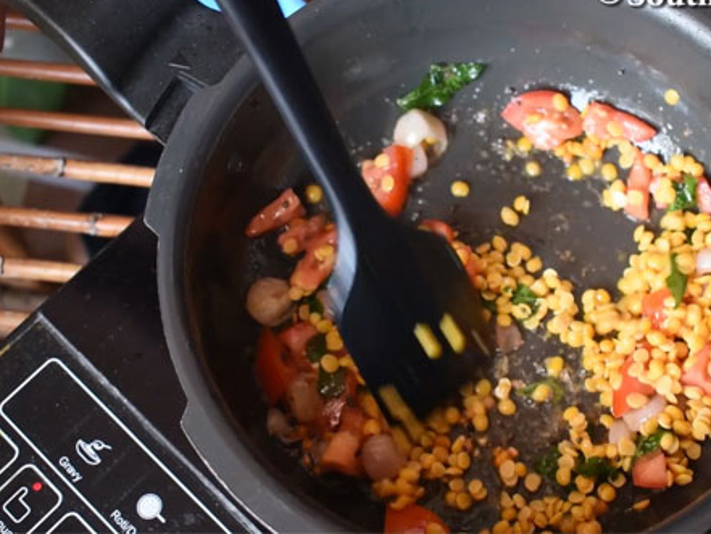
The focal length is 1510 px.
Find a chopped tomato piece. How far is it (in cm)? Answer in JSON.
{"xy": [708, 383], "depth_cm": 46.9}
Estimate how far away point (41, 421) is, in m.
0.45
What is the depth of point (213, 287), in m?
0.47
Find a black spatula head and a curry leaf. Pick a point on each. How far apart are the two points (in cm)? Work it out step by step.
Black spatula head: pixel (410, 318), depth: about 45.6 cm
Curry leaf: pixel (440, 84), depth: about 50.9 cm
Difference across the image: about 7.7 cm
Depth difference = 50.9 - 45.6 = 5.3 cm
Distance = sqrt(difference across the image^2 + depth difference^2) = sqrt(7.7^2 + 5.3^2) = 9.3 cm
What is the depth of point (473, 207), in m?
0.51
